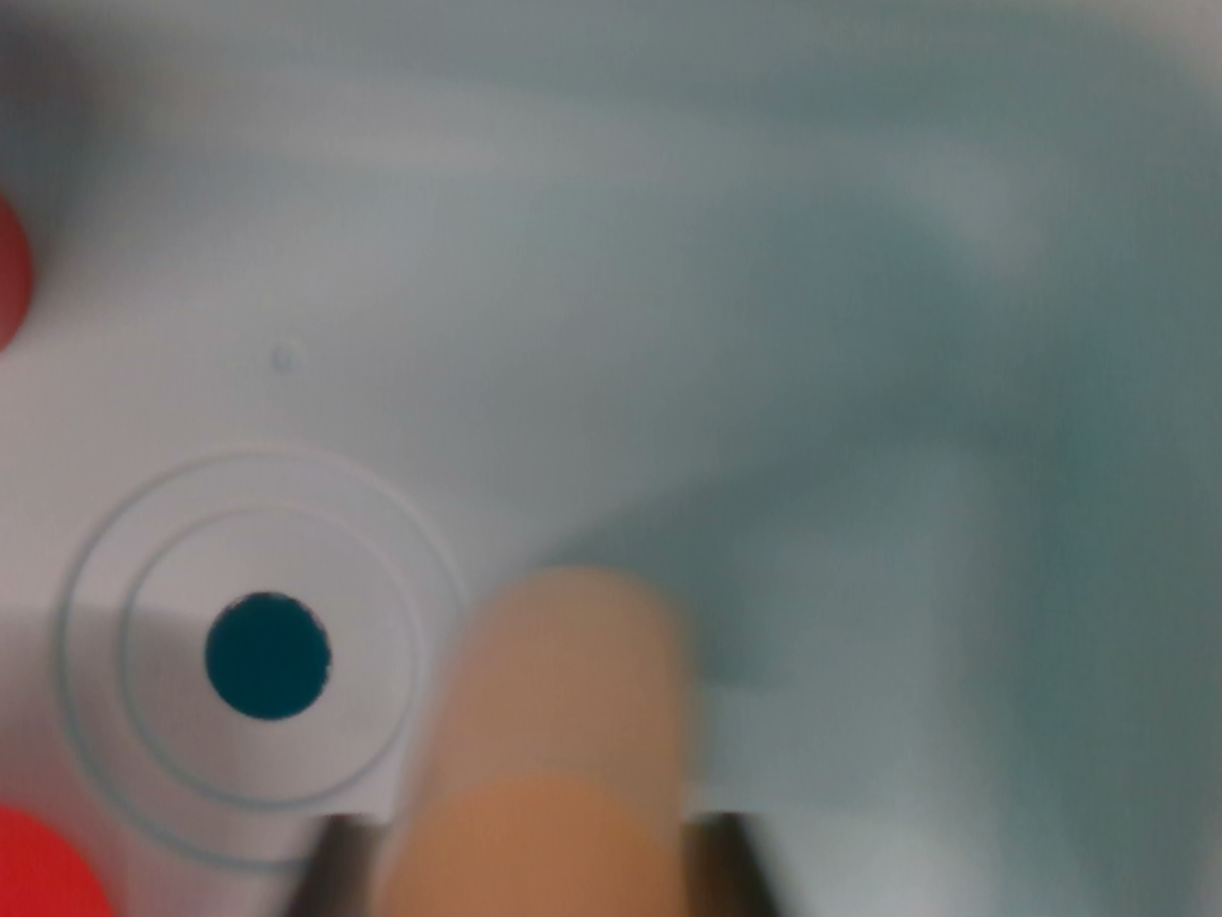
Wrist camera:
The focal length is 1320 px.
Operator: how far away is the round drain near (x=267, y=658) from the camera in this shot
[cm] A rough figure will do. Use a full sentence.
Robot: Judging by eye, the round drain near (x=267, y=658) is 19 cm from the camera.
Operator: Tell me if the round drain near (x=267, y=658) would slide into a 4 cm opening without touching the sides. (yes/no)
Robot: no
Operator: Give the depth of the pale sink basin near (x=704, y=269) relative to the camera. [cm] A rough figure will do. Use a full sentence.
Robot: The distance from the camera to the pale sink basin near (x=704, y=269) comes out to 18 cm.
